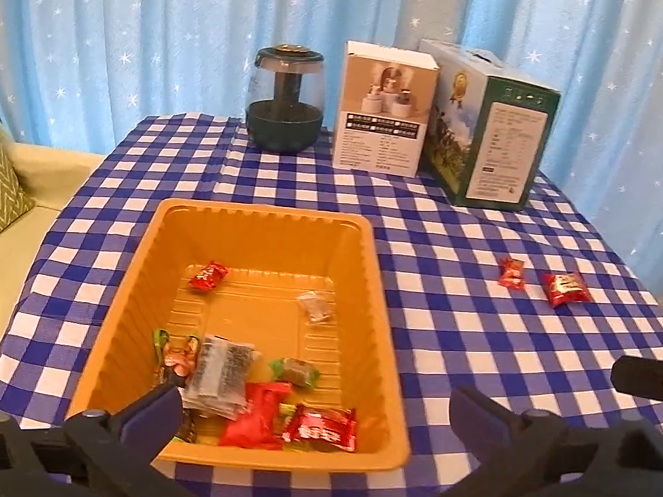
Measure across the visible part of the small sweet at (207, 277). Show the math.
Physical span ≈ 3.4 cm
Edge pixels: (196, 289), (221, 264)
Span in the image = √((221 − 196)² + (289 − 264)²) = 35 px
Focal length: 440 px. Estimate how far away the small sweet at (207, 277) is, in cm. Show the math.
Depth = focal length × physical span ÷ span in the image = 440 × 3.4 ÷ 35 = 42.7 cm
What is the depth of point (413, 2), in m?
0.66
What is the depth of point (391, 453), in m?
0.25
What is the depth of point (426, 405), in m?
0.35
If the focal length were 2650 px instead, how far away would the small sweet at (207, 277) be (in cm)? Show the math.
Depth = focal length × physical span ÷ span in the image = 2650 × 3.4 ÷ 35 = 257.4 cm
